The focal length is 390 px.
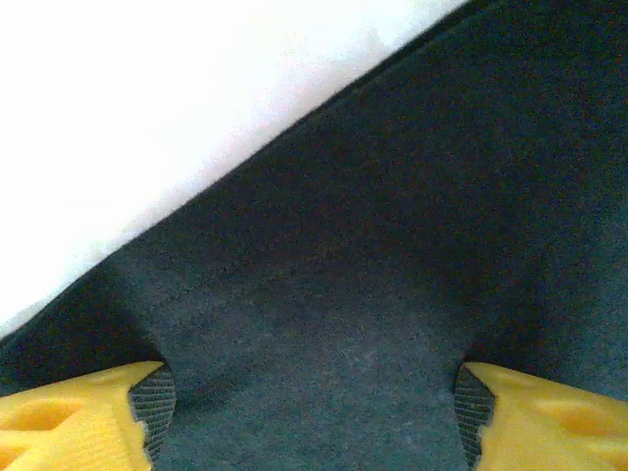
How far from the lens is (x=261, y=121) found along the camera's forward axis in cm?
6.9

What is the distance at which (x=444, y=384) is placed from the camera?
9.6 cm

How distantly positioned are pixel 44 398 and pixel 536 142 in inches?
4.11

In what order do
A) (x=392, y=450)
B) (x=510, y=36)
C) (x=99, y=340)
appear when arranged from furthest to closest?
(x=392, y=450), (x=99, y=340), (x=510, y=36)

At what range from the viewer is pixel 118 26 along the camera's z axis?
0.203 feet

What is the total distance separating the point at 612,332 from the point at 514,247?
0.124 feet

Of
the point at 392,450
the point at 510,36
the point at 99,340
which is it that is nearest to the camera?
the point at 510,36

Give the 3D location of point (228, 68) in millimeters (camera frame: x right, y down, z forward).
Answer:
(-13, -29, 65)

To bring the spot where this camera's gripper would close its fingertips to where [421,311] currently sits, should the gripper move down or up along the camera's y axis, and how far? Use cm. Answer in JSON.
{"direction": "up", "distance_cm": 1.8}

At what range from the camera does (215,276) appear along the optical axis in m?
0.080

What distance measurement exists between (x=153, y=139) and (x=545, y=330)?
0.096m

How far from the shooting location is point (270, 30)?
0.063m

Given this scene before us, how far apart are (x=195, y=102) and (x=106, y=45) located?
1.6 cm

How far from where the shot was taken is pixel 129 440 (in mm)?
74

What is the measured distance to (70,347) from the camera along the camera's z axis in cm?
8.5

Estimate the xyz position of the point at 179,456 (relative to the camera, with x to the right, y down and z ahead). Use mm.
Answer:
(-34, 57, 101)

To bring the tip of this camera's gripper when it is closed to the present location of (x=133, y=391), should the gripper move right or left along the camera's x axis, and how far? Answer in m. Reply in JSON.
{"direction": "left", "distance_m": 0.035}

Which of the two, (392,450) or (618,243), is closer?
(618,243)

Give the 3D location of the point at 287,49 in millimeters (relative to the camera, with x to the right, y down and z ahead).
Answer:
(-3, -32, 64)

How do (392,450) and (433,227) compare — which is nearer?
(433,227)

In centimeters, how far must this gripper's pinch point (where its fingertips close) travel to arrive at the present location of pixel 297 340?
1.3

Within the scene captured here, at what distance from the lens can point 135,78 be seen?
0.065 meters

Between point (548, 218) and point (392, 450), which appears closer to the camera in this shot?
point (548, 218)

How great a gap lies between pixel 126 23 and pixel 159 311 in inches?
2.16

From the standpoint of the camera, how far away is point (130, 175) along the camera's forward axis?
7.2 cm

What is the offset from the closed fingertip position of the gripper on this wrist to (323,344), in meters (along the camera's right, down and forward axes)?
(0.003, -0.010, -0.005)

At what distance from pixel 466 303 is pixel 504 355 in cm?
2.0
